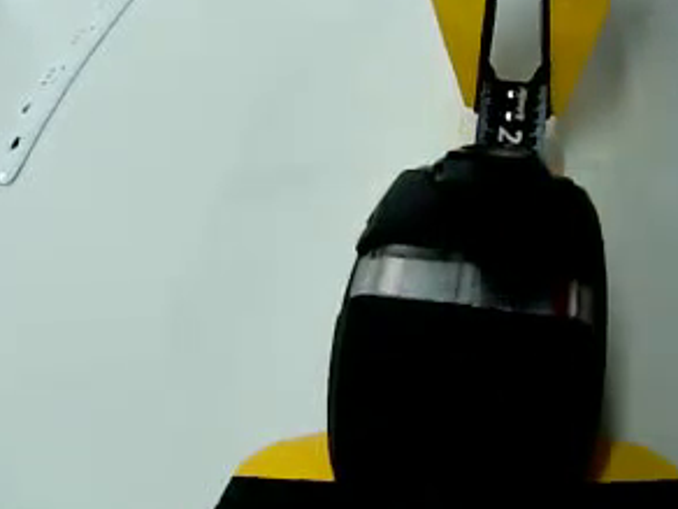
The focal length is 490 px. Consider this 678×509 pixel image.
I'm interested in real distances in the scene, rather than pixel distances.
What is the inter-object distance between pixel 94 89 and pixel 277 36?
0.137 m

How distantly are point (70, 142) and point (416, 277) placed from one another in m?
0.272

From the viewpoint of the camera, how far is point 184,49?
0.275 metres

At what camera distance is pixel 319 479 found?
94mm

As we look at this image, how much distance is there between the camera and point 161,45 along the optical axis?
0.940 feet

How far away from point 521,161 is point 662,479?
0.070m

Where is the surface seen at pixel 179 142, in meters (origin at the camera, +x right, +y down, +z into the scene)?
(-0.082, -0.053, 0.235)

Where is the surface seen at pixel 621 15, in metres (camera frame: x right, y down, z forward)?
(0.137, -0.123, 0.198)

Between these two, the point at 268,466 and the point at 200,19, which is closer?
the point at 268,466

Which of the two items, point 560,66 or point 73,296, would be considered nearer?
point 560,66

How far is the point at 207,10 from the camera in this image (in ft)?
0.953

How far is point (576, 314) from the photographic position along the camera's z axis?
7.2cm

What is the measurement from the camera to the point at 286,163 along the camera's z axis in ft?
0.682

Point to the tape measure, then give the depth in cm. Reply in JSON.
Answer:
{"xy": [465, 321], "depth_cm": 7.6}

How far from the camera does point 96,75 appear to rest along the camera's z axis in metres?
0.297

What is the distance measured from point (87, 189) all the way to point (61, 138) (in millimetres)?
65

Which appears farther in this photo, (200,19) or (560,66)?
(200,19)

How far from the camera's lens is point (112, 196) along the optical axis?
0.766 ft
